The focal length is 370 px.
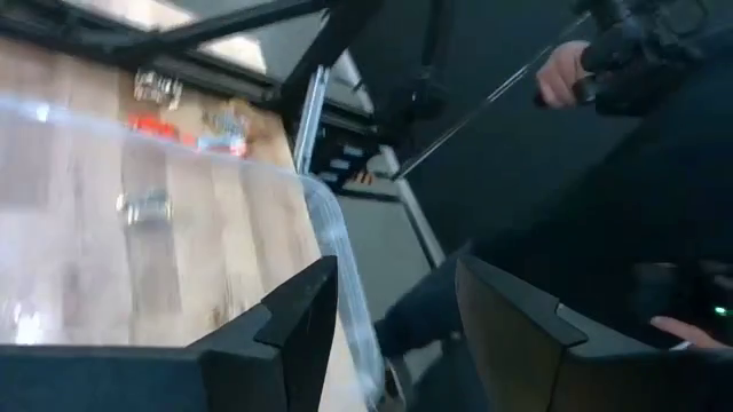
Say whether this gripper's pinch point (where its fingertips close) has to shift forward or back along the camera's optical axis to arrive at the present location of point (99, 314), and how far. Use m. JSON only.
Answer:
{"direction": "forward", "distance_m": 0.186}

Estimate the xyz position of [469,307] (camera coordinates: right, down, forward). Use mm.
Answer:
(26, 25, 96)

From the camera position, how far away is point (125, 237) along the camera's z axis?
34.0 centimetres

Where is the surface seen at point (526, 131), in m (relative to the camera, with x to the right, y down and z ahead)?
(0.868, -0.433, 2.038)

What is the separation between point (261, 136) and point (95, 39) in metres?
0.214

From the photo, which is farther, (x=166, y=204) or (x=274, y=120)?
(x=274, y=120)

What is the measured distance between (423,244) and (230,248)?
1973 millimetres

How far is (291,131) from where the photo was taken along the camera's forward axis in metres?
0.582

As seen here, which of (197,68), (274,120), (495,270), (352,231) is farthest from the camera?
(352,231)

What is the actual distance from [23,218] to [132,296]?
10.4 cm

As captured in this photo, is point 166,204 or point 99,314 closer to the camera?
point 99,314

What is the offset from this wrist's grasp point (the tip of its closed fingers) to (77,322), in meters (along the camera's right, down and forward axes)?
(-0.235, 0.068, 0.174)

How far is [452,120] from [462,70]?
0.319m

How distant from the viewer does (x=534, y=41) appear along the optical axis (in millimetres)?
2021

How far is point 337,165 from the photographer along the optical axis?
2.449ft

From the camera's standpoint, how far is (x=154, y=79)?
1.467 feet

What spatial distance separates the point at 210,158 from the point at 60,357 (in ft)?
1.506

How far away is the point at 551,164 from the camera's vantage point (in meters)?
1.931

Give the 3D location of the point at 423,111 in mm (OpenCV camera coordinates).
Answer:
(107, -193, 730)

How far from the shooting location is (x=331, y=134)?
2.196 feet

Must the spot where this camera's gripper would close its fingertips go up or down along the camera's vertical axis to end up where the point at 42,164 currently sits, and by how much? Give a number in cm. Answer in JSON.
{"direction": "up", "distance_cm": 5.9}

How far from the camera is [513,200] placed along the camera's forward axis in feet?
6.754

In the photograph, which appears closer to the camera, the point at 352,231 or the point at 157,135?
the point at 157,135

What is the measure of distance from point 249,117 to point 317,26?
16.1cm

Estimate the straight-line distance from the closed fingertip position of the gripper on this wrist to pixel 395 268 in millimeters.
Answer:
1927

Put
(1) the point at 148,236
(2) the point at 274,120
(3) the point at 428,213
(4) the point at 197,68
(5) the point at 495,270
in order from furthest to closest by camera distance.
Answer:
(3) the point at 428,213 > (2) the point at 274,120 > (4) the point at 197,68 > (1) the point at 148,236 > (5) the point at 495,270

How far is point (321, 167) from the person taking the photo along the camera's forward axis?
735 mm
